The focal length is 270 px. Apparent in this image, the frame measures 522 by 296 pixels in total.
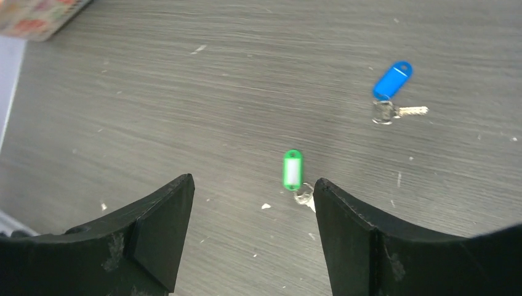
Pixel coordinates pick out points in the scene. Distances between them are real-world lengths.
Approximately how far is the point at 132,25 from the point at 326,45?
1.058ft

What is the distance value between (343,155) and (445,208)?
0.112 m

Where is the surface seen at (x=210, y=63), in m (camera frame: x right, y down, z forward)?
(-0.067, -0.124, 0.375)

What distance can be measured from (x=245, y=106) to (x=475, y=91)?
0.816ft

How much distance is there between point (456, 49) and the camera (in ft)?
0.883

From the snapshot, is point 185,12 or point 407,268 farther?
point 185,12

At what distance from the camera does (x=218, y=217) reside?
352 millimetres

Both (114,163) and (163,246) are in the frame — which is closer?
(163,246)

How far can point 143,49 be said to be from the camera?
16.59 inches

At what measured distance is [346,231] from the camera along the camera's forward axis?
98mm

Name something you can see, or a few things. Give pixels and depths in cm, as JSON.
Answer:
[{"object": "blue tag", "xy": [391, 81], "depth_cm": 28.4}]

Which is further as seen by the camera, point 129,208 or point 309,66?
point 309,66

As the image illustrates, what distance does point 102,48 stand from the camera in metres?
0.456

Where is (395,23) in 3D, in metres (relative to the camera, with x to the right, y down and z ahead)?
(0.152, -0.141, 0.292)

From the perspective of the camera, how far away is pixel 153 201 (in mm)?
105

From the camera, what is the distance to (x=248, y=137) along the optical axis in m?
0.345

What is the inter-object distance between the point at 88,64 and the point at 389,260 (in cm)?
55.0

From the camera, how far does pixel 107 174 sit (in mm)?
431
